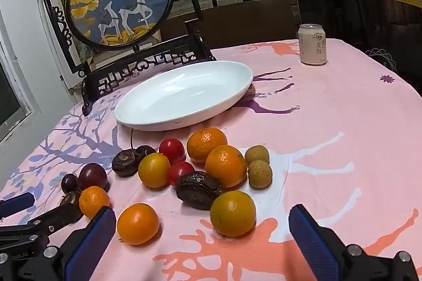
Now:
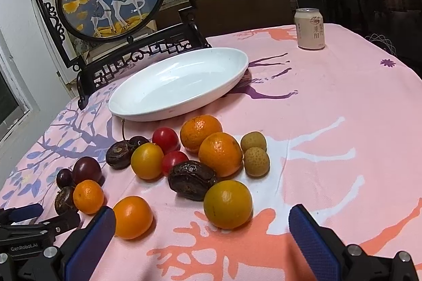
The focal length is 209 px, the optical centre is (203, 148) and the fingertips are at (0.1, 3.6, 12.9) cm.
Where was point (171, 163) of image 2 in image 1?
[179, 173]
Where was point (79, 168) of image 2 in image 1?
[86, 174]
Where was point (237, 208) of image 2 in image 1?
[242, 216]
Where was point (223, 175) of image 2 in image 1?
[228, 185]
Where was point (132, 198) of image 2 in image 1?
[139, 205]
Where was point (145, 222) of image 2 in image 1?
[152, 229]
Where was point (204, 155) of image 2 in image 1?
[210, 166]
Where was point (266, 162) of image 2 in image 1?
[269, 175]
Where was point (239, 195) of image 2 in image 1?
[244, 205]
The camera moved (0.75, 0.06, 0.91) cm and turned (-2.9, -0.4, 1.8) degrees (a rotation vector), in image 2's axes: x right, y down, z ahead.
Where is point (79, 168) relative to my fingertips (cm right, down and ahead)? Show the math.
In image 1: (86, 174)
Lens distortion: too large to triangulate
Depth ≈ 21.9 cm
Right of the camera ≈ -15.0 cm
Down from the camera ≈ 2.5 cm
From the fingertips = (right, down, depth) - fingertips = (-15.0, 2.5, 21.9) - (0.1, 3.6, 12.9) = (-15.1, -1.1, 9.0) cm
Between the fingers? no
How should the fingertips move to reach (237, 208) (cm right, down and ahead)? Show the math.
In image 1: (242, 216)
Lens distortion: small
Without the rotation = (242, 216) rotated by (2.9, 0.4, -1.8) degrees = (245, 203)
Disparity in x = 245 - 237 = 8 px, too small to triangulate
Depth ≈ 13.9 cm
Right of the camera ≈ 2.4 cm
Down from the camera ≈ 4.2 cm
From the fingertips = (right, down, depth) - fingertips = (2.4, 4.2, 13.9) - (0.1, 3.6, 12.9) = (2.3, 0.6, 1.0) cm
Between the fingers? maybe
